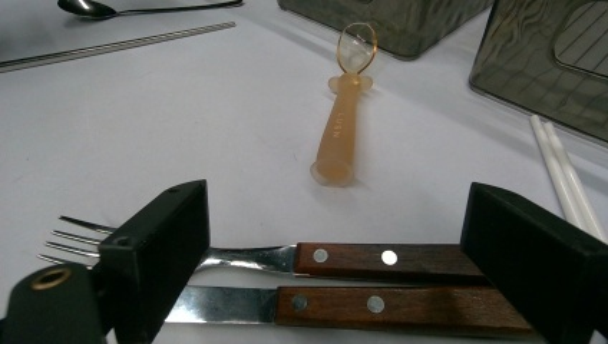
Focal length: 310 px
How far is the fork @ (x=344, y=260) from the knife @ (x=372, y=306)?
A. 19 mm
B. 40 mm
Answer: A
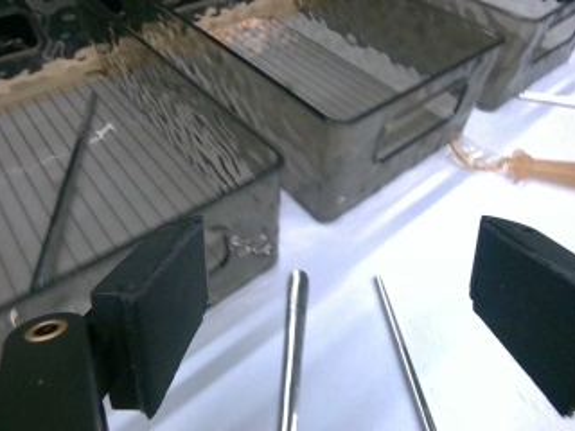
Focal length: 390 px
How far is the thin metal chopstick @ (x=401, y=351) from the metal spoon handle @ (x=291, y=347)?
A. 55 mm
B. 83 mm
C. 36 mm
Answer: A
